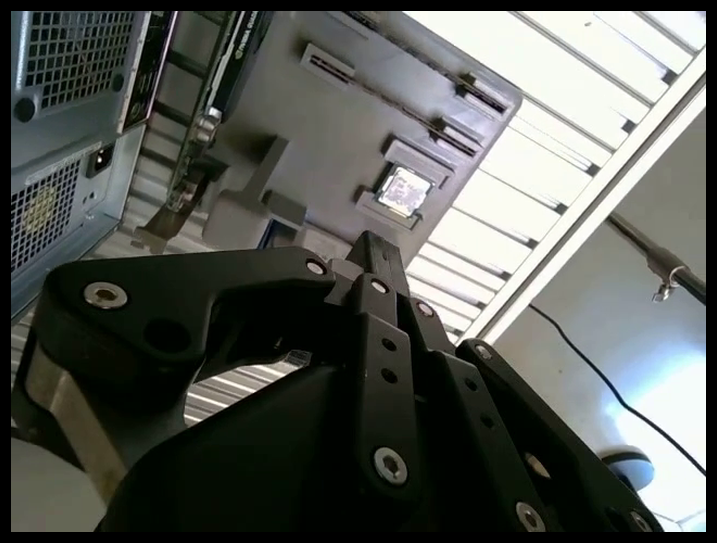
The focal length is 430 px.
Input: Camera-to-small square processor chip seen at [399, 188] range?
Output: It's roughly 0.34 metres from the lens.
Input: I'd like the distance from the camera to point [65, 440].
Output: 0.07 metres, roughly.
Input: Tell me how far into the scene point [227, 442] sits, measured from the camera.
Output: I'd estimate 0.06 metres.
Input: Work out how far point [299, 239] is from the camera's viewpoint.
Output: Roughly 0.34 metres from the viewpoint.
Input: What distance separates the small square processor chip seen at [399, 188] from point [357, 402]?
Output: Approximately 0.29 metres.
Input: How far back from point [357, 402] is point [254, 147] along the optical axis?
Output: 0.27 metres, approximately.
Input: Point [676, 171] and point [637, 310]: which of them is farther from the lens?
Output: My answer is point [637, 310].
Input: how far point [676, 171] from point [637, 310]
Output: Approximately 0.54 metres.
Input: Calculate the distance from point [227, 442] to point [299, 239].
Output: Estimated: 0.29 metres.
